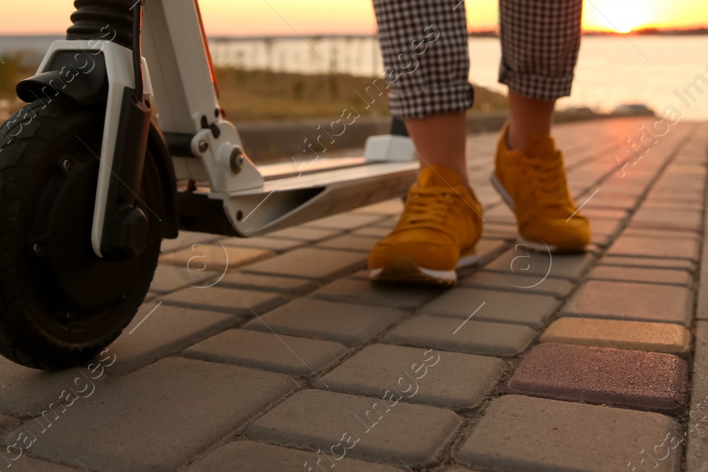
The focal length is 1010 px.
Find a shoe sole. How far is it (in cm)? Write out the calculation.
Position in the image: (418, 272)
Opposite edges: (368, 275), (478, 262)
Apparent size = √((478 − 368)² + (275 − 262)²) = 111 px
Real size ≈ 10.3 cm
Distance = focal length × real size / apparent size = 1010 × 10.3 / 111 = 93.7 cm
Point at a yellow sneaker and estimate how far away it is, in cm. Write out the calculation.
Position in the image: (540, 196)
Opposite edges: (502, 127), (570, 252)
Apparent size = √((570 − 502)² + (252 − 127)²) = 142 px
Real size ≈ 16.1 cm
Distance = focal length × real size / apparent size = 1010 × 16.1 / 142 = 114.5 cm
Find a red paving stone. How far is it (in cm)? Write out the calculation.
Position in the image: (602, 376)
Opposite edges: (515, 369), (685, 382)
Apparent size = √((685 − 515)² + (382 − 369)²) = 170 px
Real size ≈ 12.0 cm
Distance = focal length × real size / apparent size = 1010 × 12.0 / 170 = 71.3 cm
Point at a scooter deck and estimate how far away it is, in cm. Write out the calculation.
Position in the image: (295, 197)
Opposite edges: (179, 220), (417, 168)
Apparent size = √((417 − 179)² + (220 − 168)²) = 244 px
Real size ≈ 23.2 cm
Distance = focal length × real size / apparent size = 1010 × 23.2 / 244 = 96.0 cm
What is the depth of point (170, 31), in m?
0.828
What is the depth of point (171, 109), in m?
0.860
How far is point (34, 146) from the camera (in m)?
0.663
